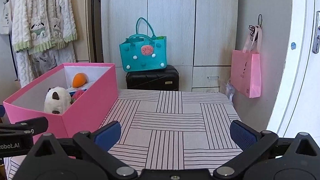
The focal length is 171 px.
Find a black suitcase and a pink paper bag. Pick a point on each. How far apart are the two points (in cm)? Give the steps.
Black suitcase: at (152, 79), depth ≈ 110.6 cm
Pink paper bag: at (247, 71), depth ≈ 96.7 cm
Gap across the image ≈ 58.4 cm
Depth gap = 110.6 - 96.7 = 13.9 cm
Distance = √(gap across the image² + depth gap²) = √(58.4² + 13.9²) = 60.0 cm
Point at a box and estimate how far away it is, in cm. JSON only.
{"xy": [86, 106], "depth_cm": 31.6}
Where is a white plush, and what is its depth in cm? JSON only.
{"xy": [56, 100], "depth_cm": 32.0}
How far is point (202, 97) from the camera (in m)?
0.552
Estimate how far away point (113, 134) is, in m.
0.110
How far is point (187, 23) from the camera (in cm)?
120.9
